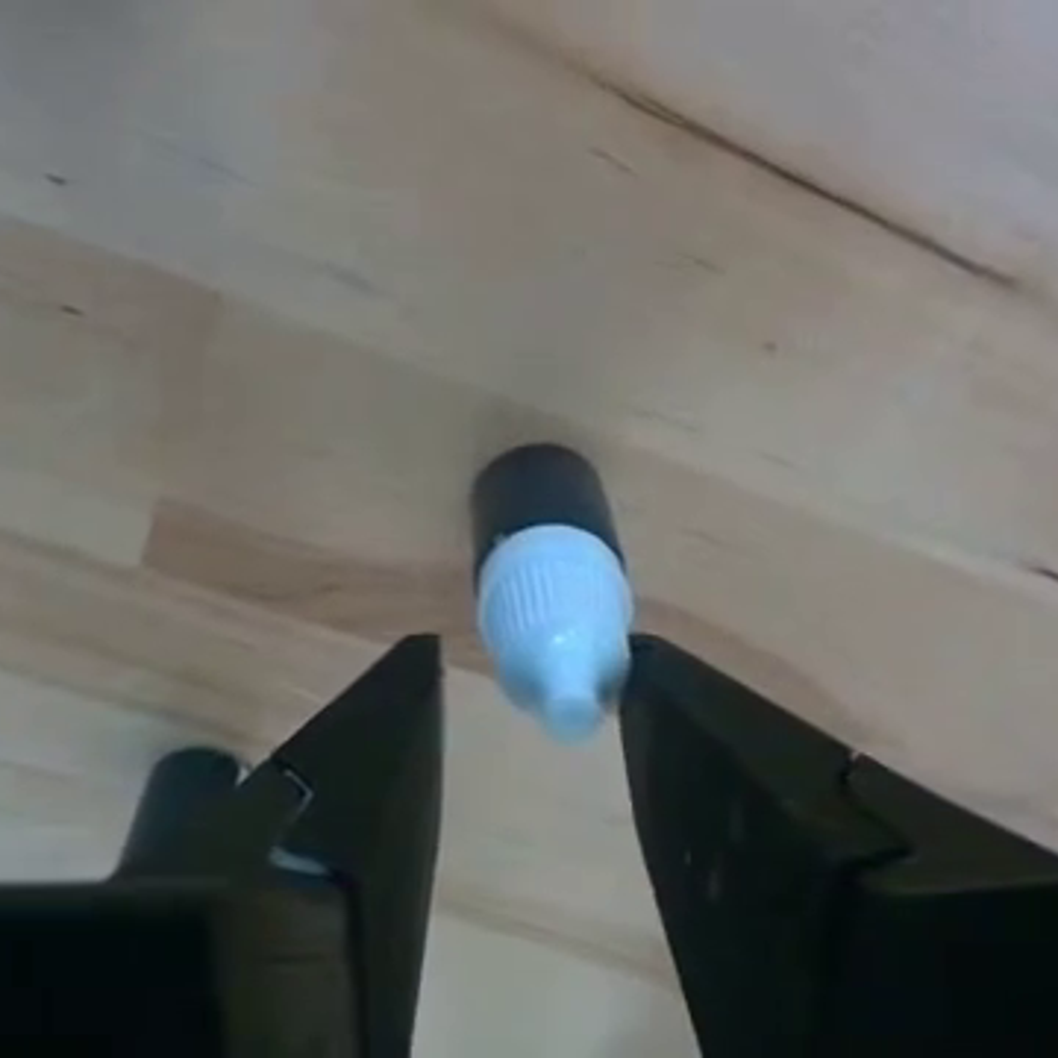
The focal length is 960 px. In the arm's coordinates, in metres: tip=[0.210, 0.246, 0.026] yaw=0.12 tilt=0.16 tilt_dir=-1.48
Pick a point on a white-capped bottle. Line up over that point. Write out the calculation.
White-capped bottle: pixel (548, 601)
Going straight down, the gripper lands at: (554, 689)
Error right in the picture ≈ -0.001 m
Error up in the picture ≈ 0.013 m
Picture right, in the arm's axes = (cos(yaw), sin(yaw)) = (cos(0.12), sin(0.12)) = (0.993, 0.120)
Picture up, in the arm's axes = (-sin(yaw), cos(yaw)) = (-0.120, 0.993)
Move = error right * picture right + error up * picture up = -0.001 * (0.993, 0.120) + 0.013 * (-0.120, 0.993) = (-0.003, 0.013) m
Target = tip + move = (0.210, 0.246) + (-0.003, 0.013) = (0.207, 0.259) m
Distance to move = sqrt((-0.003)^2 + 0.013^2) = 0.013 m
Lined up before the move (within 0.02 m)? 0.013 < 0.02, so yes
